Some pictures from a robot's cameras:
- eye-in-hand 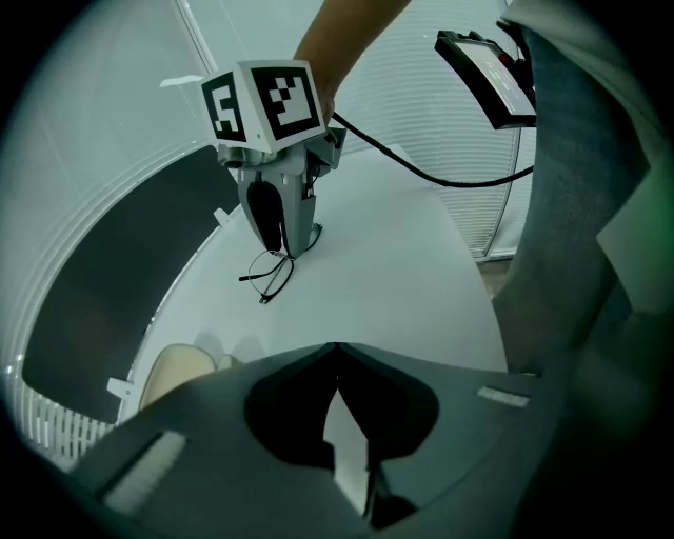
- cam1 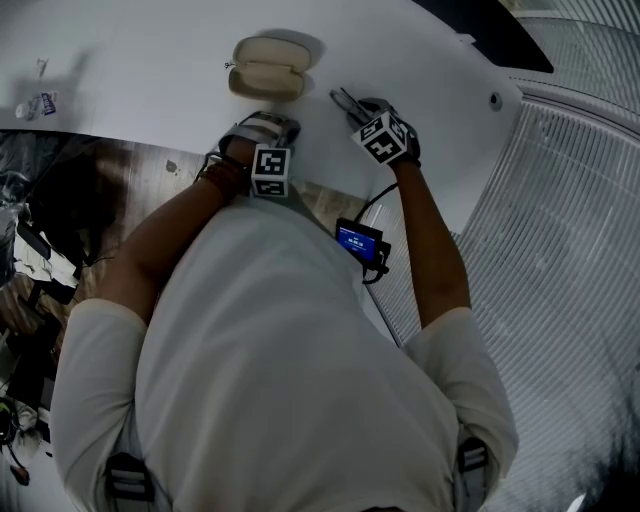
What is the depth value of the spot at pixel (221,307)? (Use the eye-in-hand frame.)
about 202 millimetres
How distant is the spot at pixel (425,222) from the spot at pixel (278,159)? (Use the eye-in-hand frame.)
about 179 millimetres
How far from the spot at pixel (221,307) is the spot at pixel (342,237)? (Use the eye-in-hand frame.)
about 206 millimetres
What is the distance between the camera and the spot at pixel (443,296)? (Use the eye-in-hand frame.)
about 120 millimetres
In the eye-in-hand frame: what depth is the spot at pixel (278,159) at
about 118 millimetres
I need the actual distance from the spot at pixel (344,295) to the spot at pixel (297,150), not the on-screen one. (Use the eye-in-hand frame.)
about 136 millimetres
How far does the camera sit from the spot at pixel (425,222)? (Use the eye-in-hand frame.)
about 183 millimetres
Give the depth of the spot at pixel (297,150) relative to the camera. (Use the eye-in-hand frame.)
about 110 millimetres
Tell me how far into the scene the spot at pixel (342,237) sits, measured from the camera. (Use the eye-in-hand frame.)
about 215 millimetres
